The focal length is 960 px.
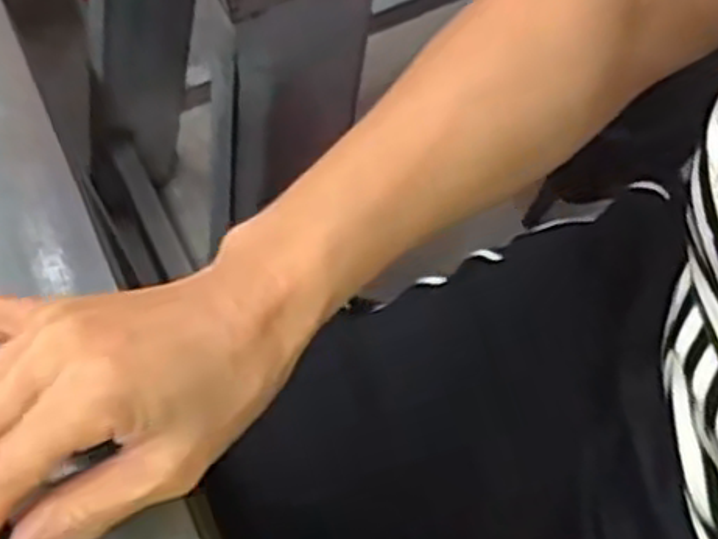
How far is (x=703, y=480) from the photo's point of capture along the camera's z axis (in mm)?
403

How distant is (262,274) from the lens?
13.22 inches

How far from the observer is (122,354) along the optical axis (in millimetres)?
299

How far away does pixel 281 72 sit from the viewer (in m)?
0.63

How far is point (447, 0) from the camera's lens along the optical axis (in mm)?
1176

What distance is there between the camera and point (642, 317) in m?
0.47

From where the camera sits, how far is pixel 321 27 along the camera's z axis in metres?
0.62

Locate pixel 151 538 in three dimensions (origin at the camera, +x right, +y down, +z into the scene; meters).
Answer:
(-0.074, 0.093, 0.341)

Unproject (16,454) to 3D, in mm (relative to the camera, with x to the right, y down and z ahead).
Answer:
(-105, 56, 292)

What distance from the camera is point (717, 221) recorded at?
0.30 meters

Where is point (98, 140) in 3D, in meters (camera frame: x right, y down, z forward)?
(-0.298, -0.148, 1.073)

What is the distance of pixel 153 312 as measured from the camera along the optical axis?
31.9 cm
